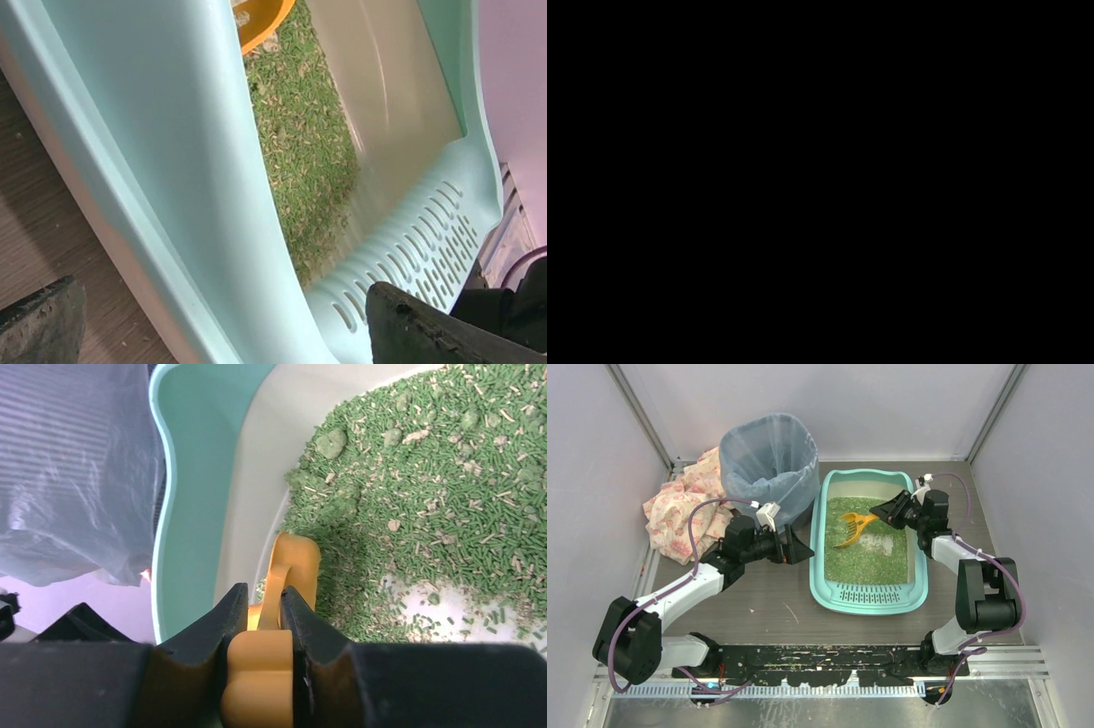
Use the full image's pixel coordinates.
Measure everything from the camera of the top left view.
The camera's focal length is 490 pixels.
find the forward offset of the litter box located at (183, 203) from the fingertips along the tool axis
Still 0.047 metres.

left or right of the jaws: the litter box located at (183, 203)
It's left for the litter box located at (183, 203).

